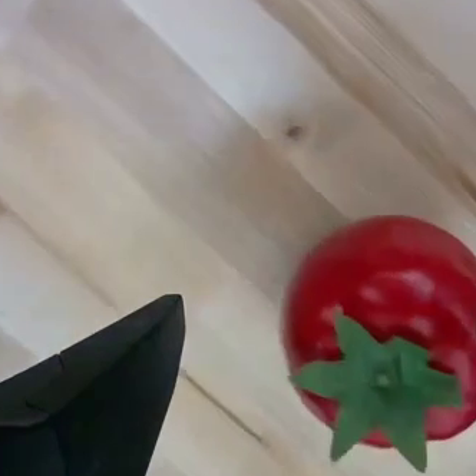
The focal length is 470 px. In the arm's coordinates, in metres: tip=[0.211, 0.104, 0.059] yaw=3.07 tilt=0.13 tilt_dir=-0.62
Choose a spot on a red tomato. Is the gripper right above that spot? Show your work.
Red tomato: at (392, 271)
Going straight down, the gripper lands at: (346, 285)
Error right in the picture: about 0.013 m
Error up in the picture: about 0.004 m
Picture right, in the arm's axes = (cos(yaw), sin(yaw)) = (cos(3.07), sin(3.07)) = (-0.997, 0.072)
Picture up, in the arm's axes = (-sin(yaw), cos(yaw)) = (-0.072, -0.997)
Move = error right * picture right + error up * picture up = 0.013 * (-0.997, 0.072) + 0.004 * (-0.072, -0.997) = (-0.013, -0.003) m
New position = tip + move = (0.211, 0.104) + (-0.013, -0.003) = (0.198, 0.101) m
Distance to move = sqrt((-0.013)^2 + (-0.003)^2) = 0.013 m
Lined up (within 0.02 m)? 0.013 < 0.02, so yes
